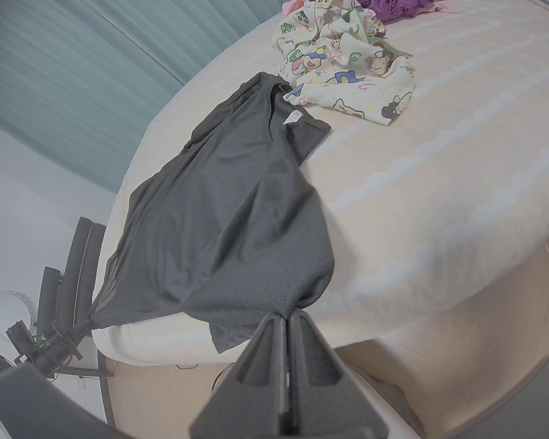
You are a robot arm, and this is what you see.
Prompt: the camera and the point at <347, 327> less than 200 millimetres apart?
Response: yes

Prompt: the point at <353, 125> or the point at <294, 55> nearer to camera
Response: The point at <353, 125> is nearer.

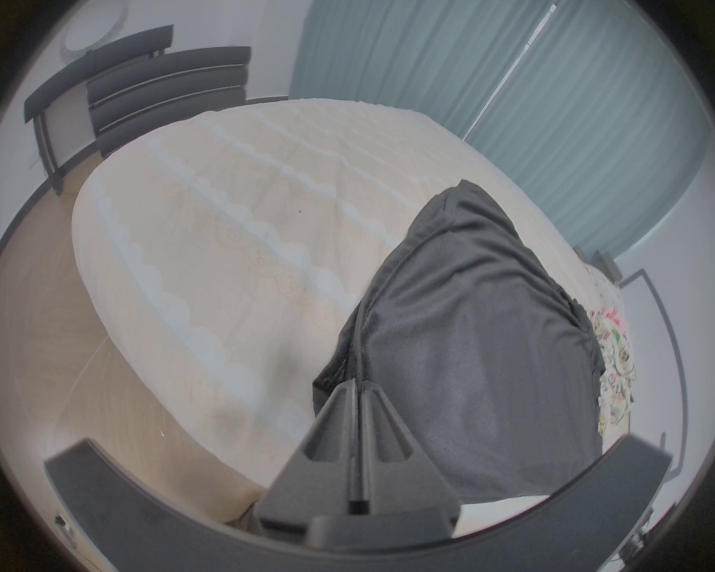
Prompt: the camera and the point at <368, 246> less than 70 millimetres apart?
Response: no

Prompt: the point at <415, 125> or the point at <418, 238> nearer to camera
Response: The point at <418, 238> is nearer.

